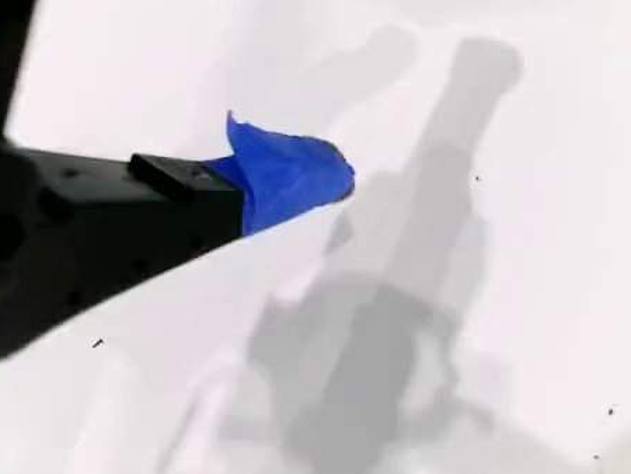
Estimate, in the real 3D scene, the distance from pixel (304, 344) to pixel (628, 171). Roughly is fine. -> It comes to 0.08 metres.
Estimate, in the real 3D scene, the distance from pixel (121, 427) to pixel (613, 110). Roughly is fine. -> It comes to 0.16 metres.
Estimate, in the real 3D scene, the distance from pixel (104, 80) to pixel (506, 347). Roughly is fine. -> It comes to 0.20 metres.
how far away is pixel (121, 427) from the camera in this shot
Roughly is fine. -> The depth is 0.17 metres.
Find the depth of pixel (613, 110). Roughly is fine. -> About 0.11 metres.
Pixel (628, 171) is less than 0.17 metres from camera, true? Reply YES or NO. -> YES
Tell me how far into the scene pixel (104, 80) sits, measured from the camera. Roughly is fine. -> It's 0.23 metres away.
